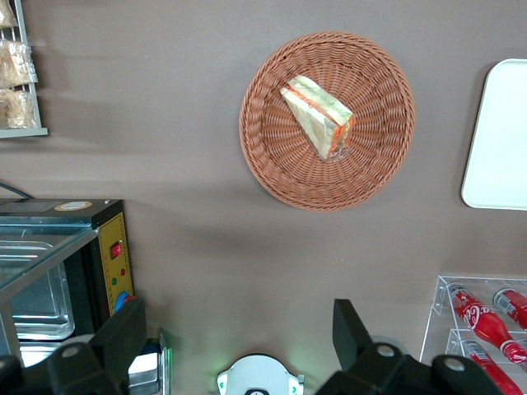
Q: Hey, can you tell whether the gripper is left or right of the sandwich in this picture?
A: left
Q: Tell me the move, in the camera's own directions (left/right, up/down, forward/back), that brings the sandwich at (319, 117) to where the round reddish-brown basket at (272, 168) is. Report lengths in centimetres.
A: left: 6.9 centimetres / down: 6.5 centimetres / forward: 10.9 centimetres
